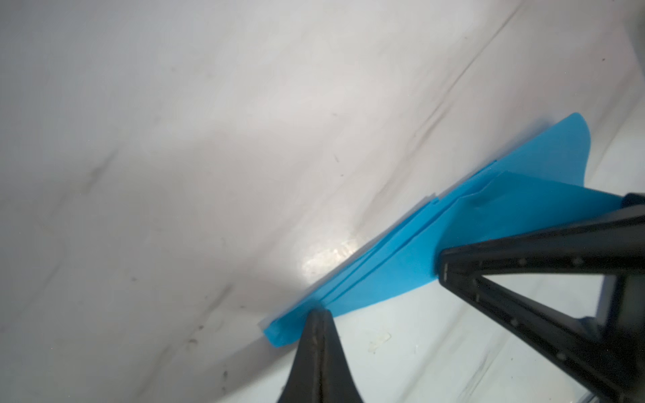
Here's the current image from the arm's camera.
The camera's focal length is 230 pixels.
Pixel column 552, row 143 is how far from the camera?
1: 0.038 metres
2: 0.068 metres
3: 0.021 metres
4: 0.122 metres
4: 0.122 metres

Compute the depth of the paper plane at column 401, row 265 in camera coordinates.
1: 0.108 metres
2: 0.227 metres
1: 0.108 metres

What's the as-the-crow-flies distance from pixel column 436, row 175 to the paper plane at column 401, row 265?
1: 0.021 metres
2: 0.044 metres
3: 0.010 metres
4: 0.093 metres
2: 0.044 metres

which of pixel column 85, row 359 and pixel column 436, row 175 does the camera see from farther away
1: pixel column 436, row 175
2: pixel column 85, row 359
1: pixel column 436, row 175

Of pixel column 486, row 72 and pixel column 260, row 95, which is a longer way from the camera?
1: pixel column 260, row 95
2: pixel column 486, row 72
2: pixel column 486, row 72

How far is pixel column 295, row 127 to pixel column 486, row 72?
1: 0.212 metres
2: 0.100 metres
2: 0.100 metres

So how far away from us is pixel column 116, row 157 in this picture?
1: 0.033 metres
2: 0.065 metres
2: 0.065 metres

